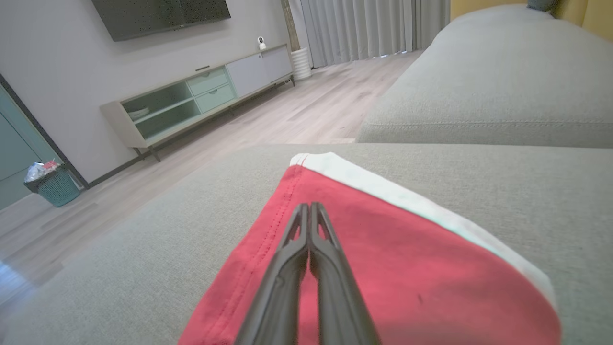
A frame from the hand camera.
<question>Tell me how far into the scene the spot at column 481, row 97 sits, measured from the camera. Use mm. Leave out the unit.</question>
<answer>432</answer>
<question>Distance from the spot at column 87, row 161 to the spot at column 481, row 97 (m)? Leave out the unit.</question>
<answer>2.368</answer>
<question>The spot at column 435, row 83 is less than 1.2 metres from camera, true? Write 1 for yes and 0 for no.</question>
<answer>1</answer>
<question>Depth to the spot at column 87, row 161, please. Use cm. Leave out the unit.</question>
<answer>172.5</answer>
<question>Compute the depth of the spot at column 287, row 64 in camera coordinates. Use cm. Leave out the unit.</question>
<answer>284.7</answer>
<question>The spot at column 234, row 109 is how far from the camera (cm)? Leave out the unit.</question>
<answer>277.3</answer>
